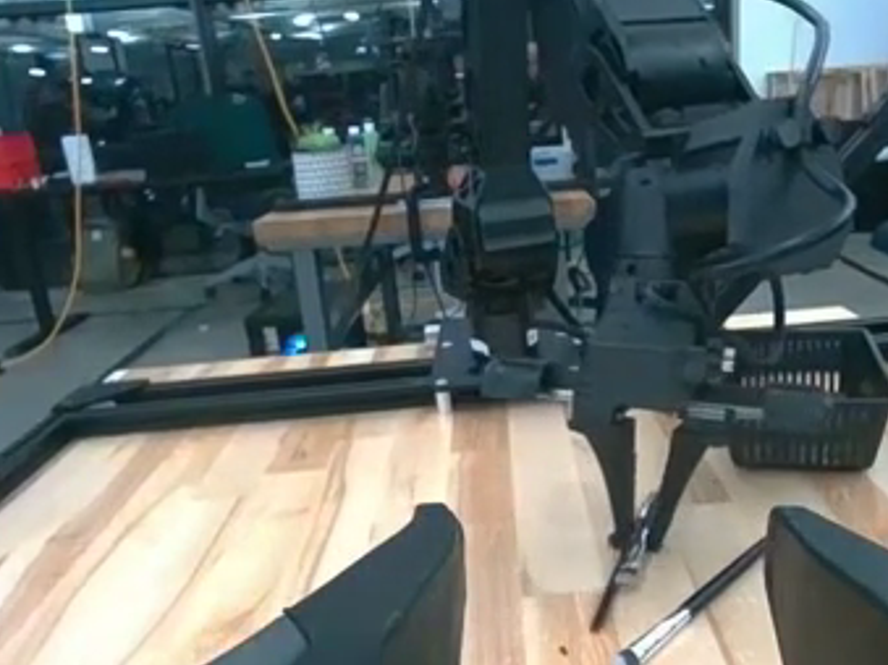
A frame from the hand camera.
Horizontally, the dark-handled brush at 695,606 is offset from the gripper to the right.
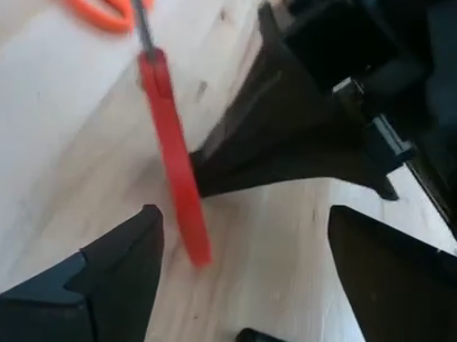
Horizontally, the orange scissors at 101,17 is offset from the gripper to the left.
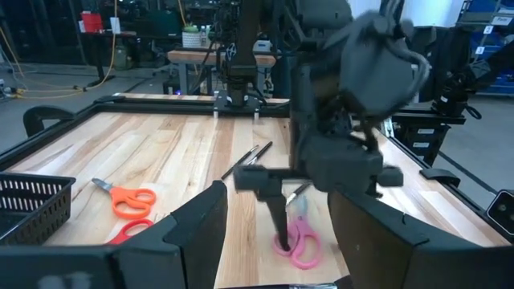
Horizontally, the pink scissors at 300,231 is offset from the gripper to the right.
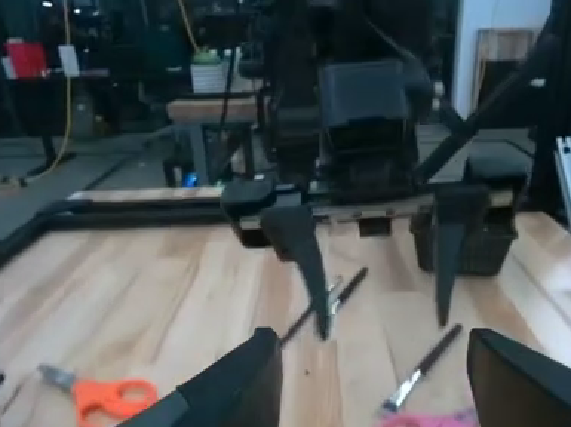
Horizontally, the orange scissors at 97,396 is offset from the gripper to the left.
